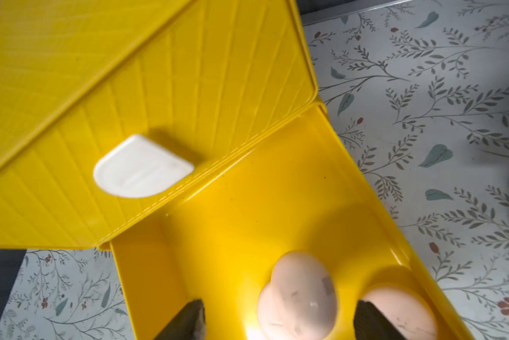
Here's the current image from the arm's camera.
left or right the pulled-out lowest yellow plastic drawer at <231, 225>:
left
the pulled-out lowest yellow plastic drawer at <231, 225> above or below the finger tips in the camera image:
above
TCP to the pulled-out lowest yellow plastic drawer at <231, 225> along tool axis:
11 cm
